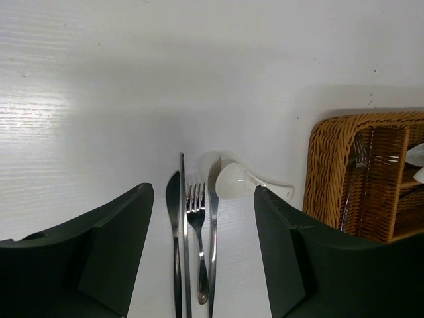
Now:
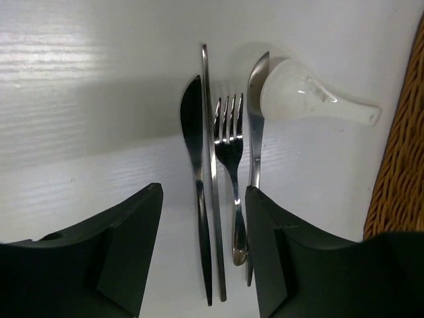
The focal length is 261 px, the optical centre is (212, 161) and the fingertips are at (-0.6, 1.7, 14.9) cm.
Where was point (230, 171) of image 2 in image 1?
[196, 230]
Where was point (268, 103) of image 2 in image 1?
[220, 186]
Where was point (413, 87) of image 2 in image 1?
[311, 175]
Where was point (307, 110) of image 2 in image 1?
[246, 191]
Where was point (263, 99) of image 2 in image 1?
[217, 185]
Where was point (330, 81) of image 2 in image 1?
[259, 173]
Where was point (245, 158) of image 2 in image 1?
[206, 221]
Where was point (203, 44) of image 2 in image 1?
[182, 153]
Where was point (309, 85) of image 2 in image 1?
[246, 176]
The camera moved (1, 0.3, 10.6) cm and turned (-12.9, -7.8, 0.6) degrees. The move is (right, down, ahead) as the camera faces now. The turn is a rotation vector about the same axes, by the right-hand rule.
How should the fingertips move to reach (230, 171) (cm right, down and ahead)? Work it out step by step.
In image 1: (196, 230)
Lens distortion: small
Without the rotation = (196, 230) rotated by (12.9, 7.8, -0.6) degrees = (232, 170)
Parallax in x = 232 - 230 = 2 px, too small to triangulate
Depth by eye: about 20.2 cm
Right of the camera = (x - centre x) * depth / focal length = (230 - 212) * 20.2 / 261 = 1.4 cm
Down from the camera = (y - centre y) * depth / focal length = (171 - 161) * 20.2 / 261 = 0.8 cm
From the fingertips = (right, down, depth) - fingertips = (1.4, 0.8, 20.2) - (-0.6, 1.7, 14.9) = (2.0, -0.9, 5.3) cm
Between the fingers? no
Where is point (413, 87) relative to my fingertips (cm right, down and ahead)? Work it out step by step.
In image 1: (311, 175)
Lens distortion: small
Without the rotation = (311, 175) rotated by (12.9, 7.8, -0.6) degrees = (356, 113)
Parallax in x = 356 - 413 = -57 px
Pixels from centre = 356 - 212 = 144 px
Depth = (focal length * move right - pixels from centre * move ahead) / parallax = (261 * 1 - 144 * 10.6) / (-57) = (261 - 1526.4) / (-57) = -1265.4 / (-57) = 22.2 cm
Right of the camera: about 17.4 cm
Down from the camera: about -6.4 cm
From the fingertips = (right, down, depth) - fingertips = (17.4, -6.4, 22.2) - (-0.6, 1.7, 14.9) = (18.0, -8.1, 7.3) cm
Between the fingers? no
